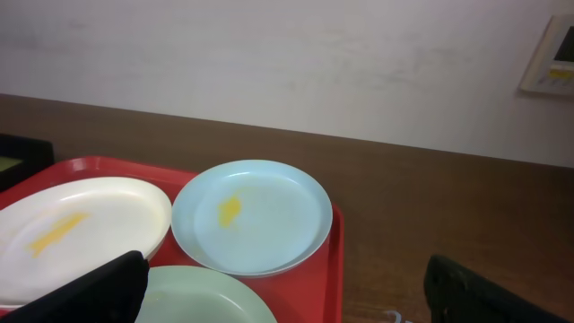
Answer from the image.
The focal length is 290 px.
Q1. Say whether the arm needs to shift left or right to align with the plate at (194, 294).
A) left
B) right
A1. A) left

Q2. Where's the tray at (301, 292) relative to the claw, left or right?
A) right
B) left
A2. A) right

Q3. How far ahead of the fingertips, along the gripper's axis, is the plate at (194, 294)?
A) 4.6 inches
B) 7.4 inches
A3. A) 4.6 inches

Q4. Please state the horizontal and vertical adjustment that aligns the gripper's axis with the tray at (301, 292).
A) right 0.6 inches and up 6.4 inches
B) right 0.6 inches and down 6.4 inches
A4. B) right 0.6 inches and down 6.4 inches

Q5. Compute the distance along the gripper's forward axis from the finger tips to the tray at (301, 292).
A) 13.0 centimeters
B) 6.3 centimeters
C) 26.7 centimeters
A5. A) 13.0 centimeters

